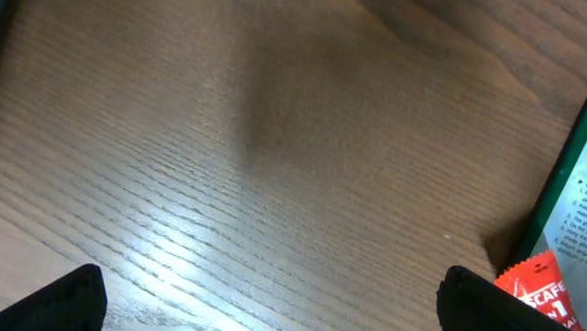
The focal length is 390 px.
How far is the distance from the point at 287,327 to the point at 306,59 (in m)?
0.14

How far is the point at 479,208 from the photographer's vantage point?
21.3 centimetres

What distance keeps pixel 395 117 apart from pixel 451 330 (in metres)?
0.13

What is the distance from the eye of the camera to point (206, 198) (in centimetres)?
20.4

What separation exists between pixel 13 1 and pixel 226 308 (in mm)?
194

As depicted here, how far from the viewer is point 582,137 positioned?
8.16 inches

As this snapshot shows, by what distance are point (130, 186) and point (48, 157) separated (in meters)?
0.05

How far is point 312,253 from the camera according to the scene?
21.1 centimetres

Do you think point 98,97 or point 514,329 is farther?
point 98,97

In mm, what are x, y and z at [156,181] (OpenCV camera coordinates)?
(-72, 8, 202)

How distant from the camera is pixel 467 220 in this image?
8.41 inches

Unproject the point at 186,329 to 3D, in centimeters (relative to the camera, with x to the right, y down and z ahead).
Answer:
(-5.8, 8.8, 21.1)

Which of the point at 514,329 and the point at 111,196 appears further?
the point at 111,196

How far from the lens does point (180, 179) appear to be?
202 millimetres

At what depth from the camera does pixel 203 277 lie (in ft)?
0.68

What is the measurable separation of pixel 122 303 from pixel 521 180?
222mm

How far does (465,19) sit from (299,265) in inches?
6.03

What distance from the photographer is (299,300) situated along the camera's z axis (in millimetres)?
213

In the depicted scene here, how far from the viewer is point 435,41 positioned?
20.2 centimetres

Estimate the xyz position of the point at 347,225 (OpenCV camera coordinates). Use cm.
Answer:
(2.8, 3.1, 21.0)
